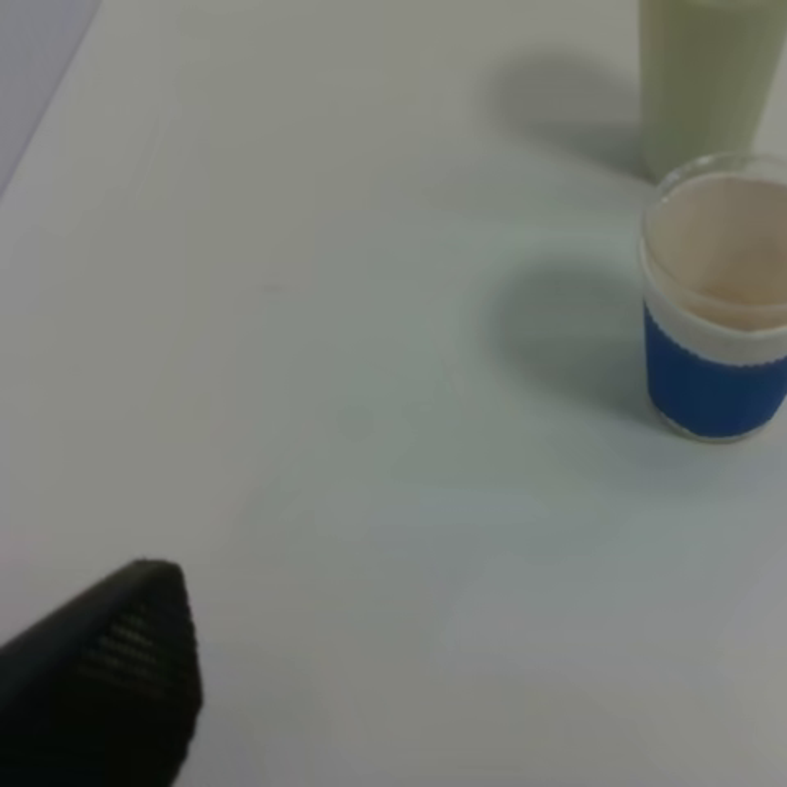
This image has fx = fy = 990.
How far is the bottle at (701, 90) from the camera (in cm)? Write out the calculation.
Real span ≈ 5.7 cm
Edge pixels: (641, 90), (769, 90)
Span in the image = 769 - 641 = 128 px
Depth = focal length * real span / span in the image = 990 * 5.7 / 128 = 44.1 cm
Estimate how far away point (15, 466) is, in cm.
40.8
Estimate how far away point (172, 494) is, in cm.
40.1
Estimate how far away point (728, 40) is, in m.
0.404
